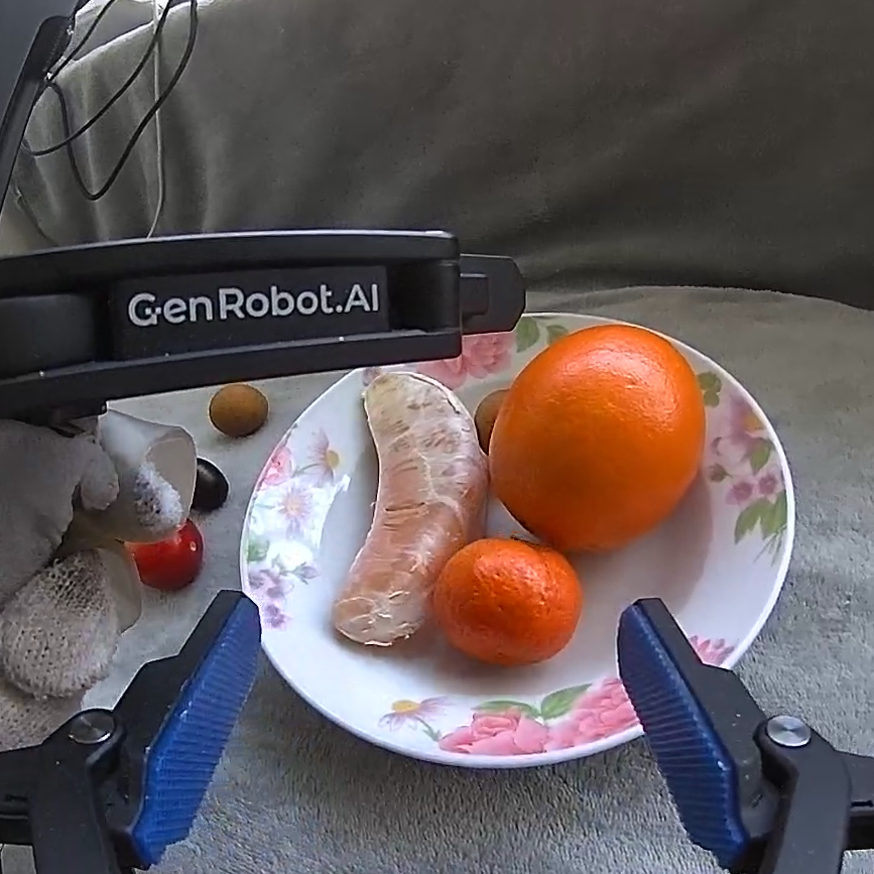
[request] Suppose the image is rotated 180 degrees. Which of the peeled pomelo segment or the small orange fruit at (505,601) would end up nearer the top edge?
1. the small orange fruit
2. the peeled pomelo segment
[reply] 1. the small orange fruit
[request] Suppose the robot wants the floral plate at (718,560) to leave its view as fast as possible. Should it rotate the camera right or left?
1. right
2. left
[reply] 2. left
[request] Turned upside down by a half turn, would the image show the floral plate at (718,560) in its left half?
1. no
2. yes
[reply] 2. yes
